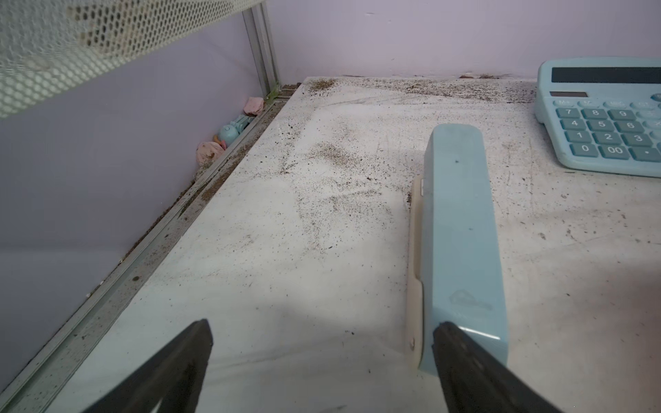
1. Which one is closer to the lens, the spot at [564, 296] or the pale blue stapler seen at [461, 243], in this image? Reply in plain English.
Between the spot at [564, 296] and the pale blue stapler seen at [461, 243], the one that comes first in depth is the pale blue stapler seen at [461, 243].
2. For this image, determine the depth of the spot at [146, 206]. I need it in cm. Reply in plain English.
The camera sees the spot at [146, 206] at a depth of 27 centimetres.
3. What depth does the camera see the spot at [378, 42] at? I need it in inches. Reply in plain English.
The spot at [378, 42] is at a depth of 15 inches.
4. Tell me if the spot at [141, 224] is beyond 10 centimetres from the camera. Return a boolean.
true
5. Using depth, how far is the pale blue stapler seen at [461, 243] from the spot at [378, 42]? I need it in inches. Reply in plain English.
Measured point to point, the pale blue stapler seen at [461, 243] and the spot at [378, 42] are 14 inches apart.
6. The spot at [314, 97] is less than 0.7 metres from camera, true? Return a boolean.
true
